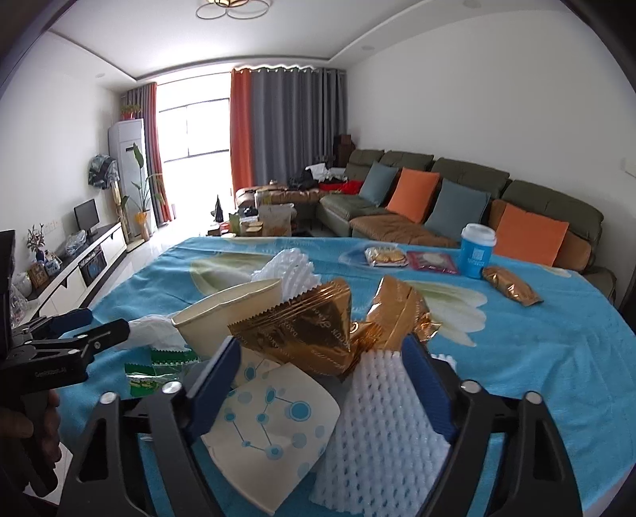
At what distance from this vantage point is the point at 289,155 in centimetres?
359.9

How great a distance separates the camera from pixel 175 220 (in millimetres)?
3510

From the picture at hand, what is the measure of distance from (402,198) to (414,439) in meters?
2.021

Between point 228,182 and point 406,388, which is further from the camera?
point 228,182

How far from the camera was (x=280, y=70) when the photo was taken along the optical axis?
2.820m

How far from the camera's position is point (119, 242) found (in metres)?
2.213

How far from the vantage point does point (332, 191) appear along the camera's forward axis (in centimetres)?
259.7

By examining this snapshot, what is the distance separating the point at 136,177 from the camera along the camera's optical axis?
2.538 metres

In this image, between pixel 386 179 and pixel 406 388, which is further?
pixel 386 179

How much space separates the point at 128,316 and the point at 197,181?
404.0 centimetres

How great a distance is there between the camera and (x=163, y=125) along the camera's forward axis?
9.134 ft

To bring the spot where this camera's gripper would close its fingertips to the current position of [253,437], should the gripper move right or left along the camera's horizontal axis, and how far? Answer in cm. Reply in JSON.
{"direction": "left", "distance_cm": 3.9}

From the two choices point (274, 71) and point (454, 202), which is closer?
point (454, 202)

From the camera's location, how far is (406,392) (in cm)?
13.9

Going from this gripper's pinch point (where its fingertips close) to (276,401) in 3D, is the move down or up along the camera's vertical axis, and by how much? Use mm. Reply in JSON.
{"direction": "down", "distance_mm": 36}

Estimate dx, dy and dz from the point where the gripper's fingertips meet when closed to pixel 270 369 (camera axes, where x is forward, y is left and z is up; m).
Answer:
(0.023, 0.034, -0.026)

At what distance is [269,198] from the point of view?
188.4 cm

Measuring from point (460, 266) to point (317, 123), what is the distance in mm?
3992

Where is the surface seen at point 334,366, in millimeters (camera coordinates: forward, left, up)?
(147, -9, -58)

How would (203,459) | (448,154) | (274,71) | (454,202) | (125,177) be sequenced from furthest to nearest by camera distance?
(274,71) > (125,177) > (448,154) > (454,202) > (203,459)

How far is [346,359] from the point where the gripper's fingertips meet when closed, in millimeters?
27

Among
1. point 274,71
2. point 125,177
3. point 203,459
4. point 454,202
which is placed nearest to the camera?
point 203,459

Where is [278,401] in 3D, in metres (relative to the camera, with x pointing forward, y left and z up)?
(0.127, 0.024, -0.073)

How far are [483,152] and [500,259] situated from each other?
1731 millimetres

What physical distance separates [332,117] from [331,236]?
2.588m

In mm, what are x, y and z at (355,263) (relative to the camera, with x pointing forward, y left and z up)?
(376, -54, 19)

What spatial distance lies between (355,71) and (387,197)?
2608mm
